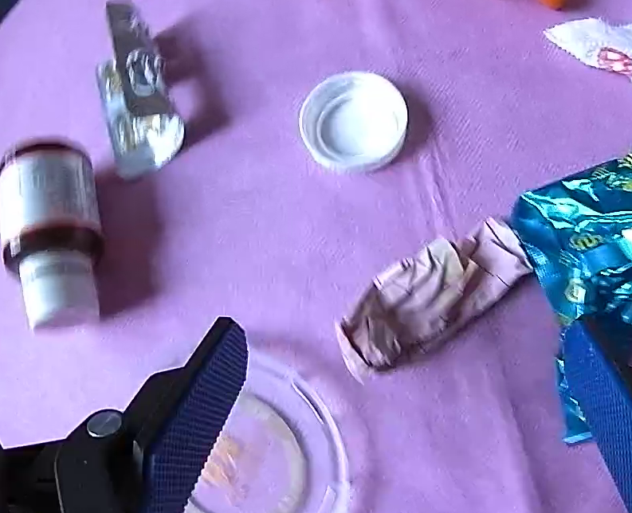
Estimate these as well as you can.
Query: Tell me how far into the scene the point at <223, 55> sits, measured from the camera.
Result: Maybe 8.1 inches.
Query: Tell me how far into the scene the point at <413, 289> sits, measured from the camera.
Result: Maybe 5.8 inches.
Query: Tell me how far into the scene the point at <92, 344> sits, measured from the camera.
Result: Maybe 7.3 inches.
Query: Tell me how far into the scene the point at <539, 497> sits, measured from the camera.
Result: Maybe 5.6 inches.
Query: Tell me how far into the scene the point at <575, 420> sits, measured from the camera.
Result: Maybe 5.6 inches.
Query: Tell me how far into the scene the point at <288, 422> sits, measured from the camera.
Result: Maybe 6.5 inches.
